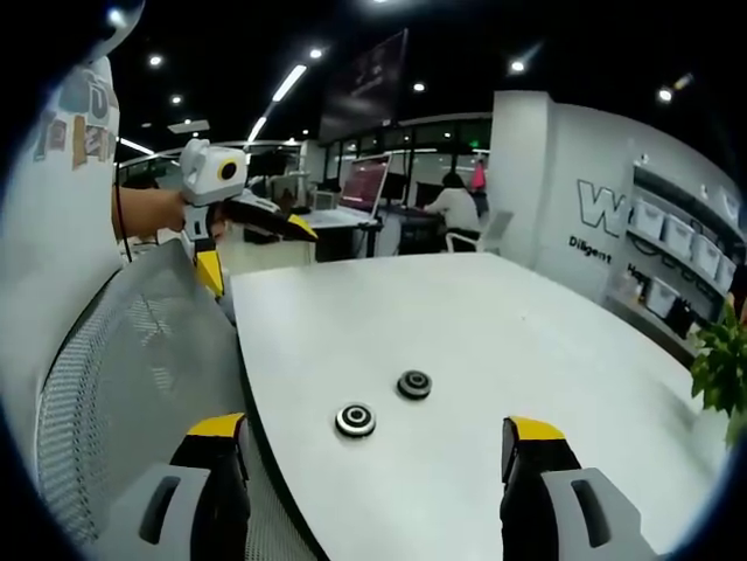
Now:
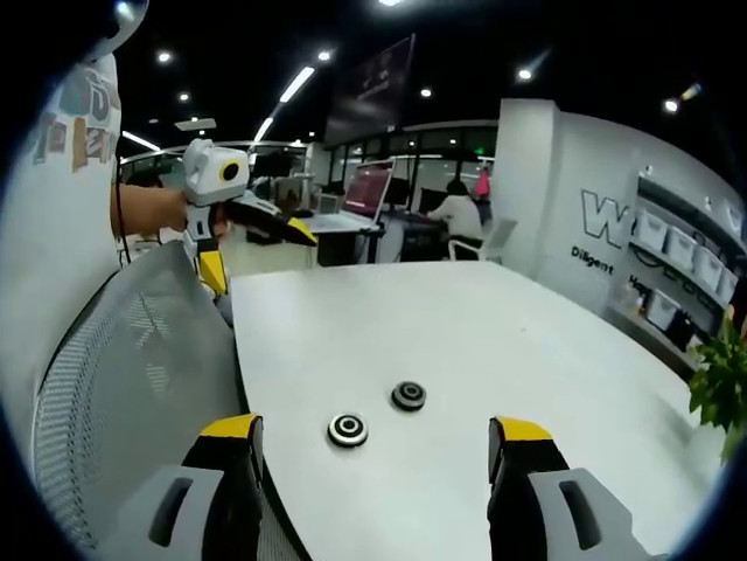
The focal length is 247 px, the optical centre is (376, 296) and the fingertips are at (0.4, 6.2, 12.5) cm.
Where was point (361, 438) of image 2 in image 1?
[369, 427]
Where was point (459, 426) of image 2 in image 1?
[464, 415]
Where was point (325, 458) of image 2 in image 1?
[332, 449]
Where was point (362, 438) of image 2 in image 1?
[370, 428]
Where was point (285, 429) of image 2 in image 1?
[291, 422]
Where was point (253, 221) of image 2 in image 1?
[252, 219]
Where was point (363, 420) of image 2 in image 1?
[370, 409]
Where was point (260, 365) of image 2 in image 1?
[262, 361]
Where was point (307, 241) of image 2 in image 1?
[307, 236]
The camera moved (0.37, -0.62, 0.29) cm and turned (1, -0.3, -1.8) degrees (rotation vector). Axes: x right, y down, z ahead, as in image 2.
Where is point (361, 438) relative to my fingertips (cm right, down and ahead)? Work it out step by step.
Same point in image 1: (369, 427)
Lens distortion: too large to triangulate
Depth ≈ 22.3 cm
Right of the camera ≈ -1.6 cm
Down from the camera ≈ 14.5 cm
From the fingertips = (right, down, depth) − fingertips = (-1.6, 14.5, 22.3) − (0.4, 6.2, 12.5) = (-2.0, 8.3, 9.8) cm
Would the fingertips close on that exact spot? no
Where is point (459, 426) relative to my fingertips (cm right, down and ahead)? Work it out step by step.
Same point in image 1: (464, 415)
Lens distortion: too large to triangulate
Depth ≈ 26.7 cm
Right of the camera ≈ 10.4 cm
Down from the camera ≈ 16.3 cm
From the fingertips = (right, down, depth) − fingertips = (10.4, 16.3, 26.7) − (0.4, 6.2, 12.5) = (10.0, 10.1, 14.2) cm
Would the fingertips close on that exact spot? no
